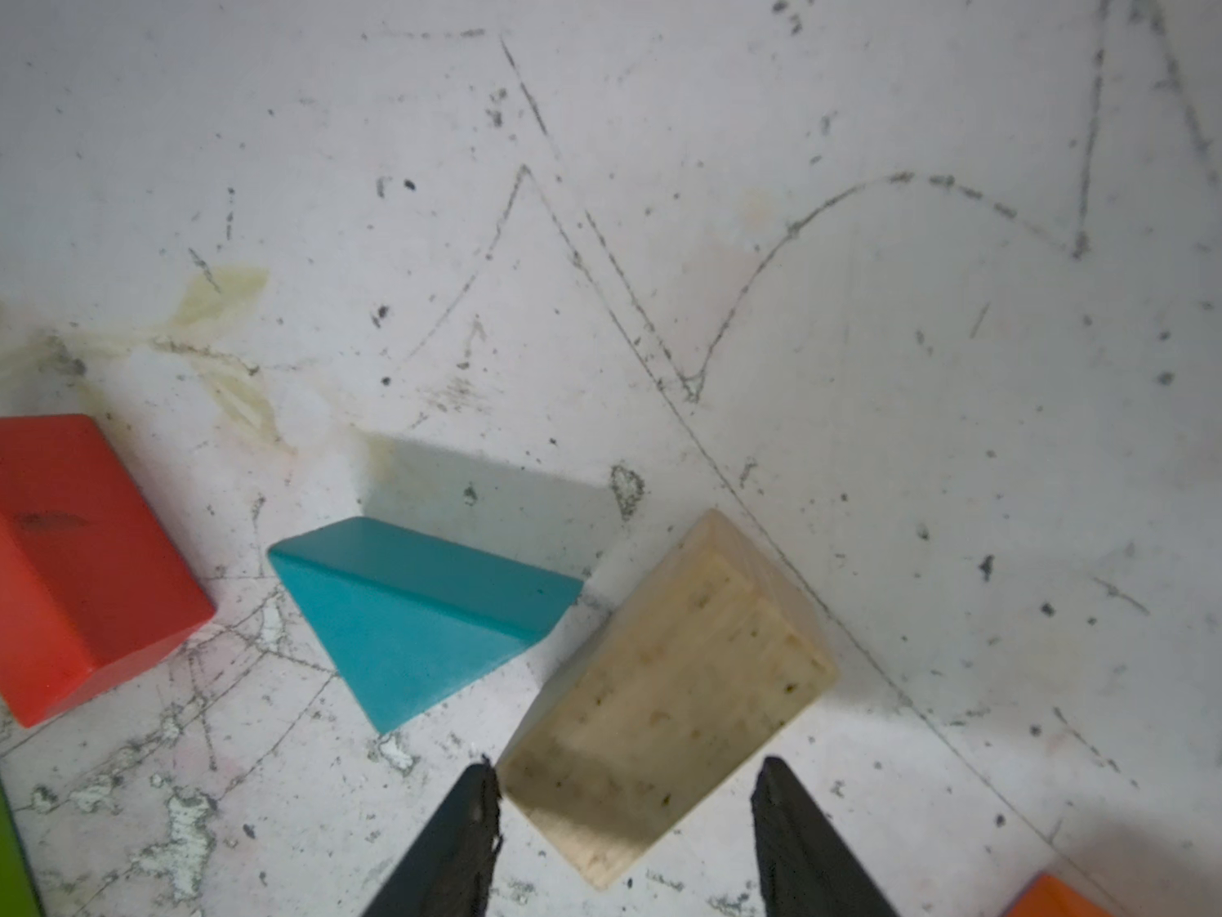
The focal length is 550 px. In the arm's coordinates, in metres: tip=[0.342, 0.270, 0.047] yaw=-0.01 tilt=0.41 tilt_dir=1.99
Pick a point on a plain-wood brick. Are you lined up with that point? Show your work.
Plain-wood brick: pixel (669, 692)
Where the gripper would land: (623, 788)
Gap right in the image ≈ 0.008 m
Gap up in the image ≈ 0.018 m
Image right, in the arm's axes = (cos(yaw), sin(yaw)) = (cos(-0.01), sin(-0.01)) = (1.000, -0.010)
Image up, in the arm's axes = (-sin(yaw), cos(yaw)) = (0.010, 1.000)
Move = gap right × image right + gap up × image up = 0.008 × (1.000, -0.010) + 0.018 × (0.010, 1.000) = (0.008, 0.018) m
Goal = tip + move = (0.342, 0.270) + (0.008, 0.018) = (0.350, 0.288) m
Length of the move = √(0.008² + 0.018²) = 0.01970 m
Lined up (within 0.02 m)? 0.01970 < 0.02, so yes
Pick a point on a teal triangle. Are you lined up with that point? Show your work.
Teal triangle: pixel (419, 620)
Where the gripper would land: (623, 788)
Gap right in the image ≈ -0.037 m
Gap up in the image ≈ 0.027 m
Image right, in the arm's axes = (cos(yaw), sin(yaw)) = (cos(-0.01), sin(-0.01)) = (1.000, -0.010)
Image up, in the arm's axes = (-sin(yaw), cos(yaw)) = (0.010, 1.000)
Move = gap right × image right + gap up × image up = -0.037 × (1.000, -0.010) + 0.027 × (0.010, 1.000) = (-0.037, 0.027) m
Goal = tip + move = (0.342, 0.270) + (-0.037, 0.027) = (0.305, 0.297) m
Length of the move = √((-0.037)² + 0.027²) = 0.046 m
Lined up (within 0.02 m)? 0.046 ≥ 0.02, so no
